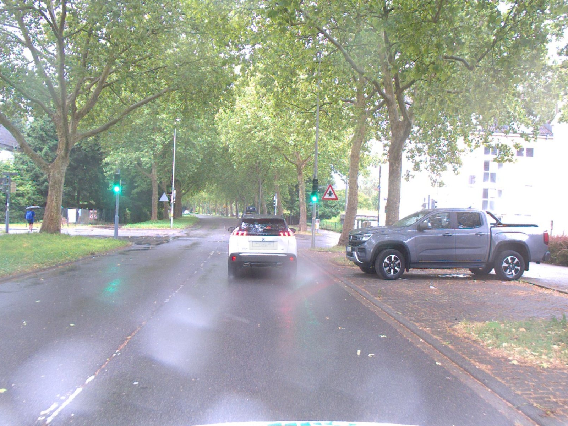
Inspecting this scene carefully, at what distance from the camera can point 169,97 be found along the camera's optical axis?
3355 cm

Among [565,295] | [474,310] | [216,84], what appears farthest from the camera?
[216,84]

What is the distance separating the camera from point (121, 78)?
23.8 meters

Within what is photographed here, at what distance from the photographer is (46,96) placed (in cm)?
2924

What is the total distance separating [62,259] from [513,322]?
12.9 m

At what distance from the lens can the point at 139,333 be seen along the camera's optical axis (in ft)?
24.1

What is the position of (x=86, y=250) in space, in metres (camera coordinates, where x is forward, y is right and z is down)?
(19.48, -6.70, 1.22)

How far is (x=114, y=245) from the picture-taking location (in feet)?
76.9

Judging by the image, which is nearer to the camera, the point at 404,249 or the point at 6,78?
the point at 404,249

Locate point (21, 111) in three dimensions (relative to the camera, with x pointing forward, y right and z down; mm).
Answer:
(33236, -15255, -5641)

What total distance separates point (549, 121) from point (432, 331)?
15078mm

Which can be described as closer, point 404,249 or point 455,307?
point 455,307

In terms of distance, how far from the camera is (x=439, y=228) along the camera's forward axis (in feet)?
48.9

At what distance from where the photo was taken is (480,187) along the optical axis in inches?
2156

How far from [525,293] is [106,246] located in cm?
1555

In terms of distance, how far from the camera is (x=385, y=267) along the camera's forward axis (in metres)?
14.4

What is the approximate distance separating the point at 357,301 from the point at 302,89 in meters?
23.9

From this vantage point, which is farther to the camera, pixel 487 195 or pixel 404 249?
pixel 487 195

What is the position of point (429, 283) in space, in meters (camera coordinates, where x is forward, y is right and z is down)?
(14.12, 3.57, 1.64)

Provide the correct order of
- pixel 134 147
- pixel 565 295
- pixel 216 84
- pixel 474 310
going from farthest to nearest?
pixel 134 147
pixel 216 84
pixel 565 295
pixel 474 310

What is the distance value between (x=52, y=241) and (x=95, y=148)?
132 ft

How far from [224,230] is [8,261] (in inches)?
225

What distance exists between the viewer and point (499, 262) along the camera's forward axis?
15.1 m
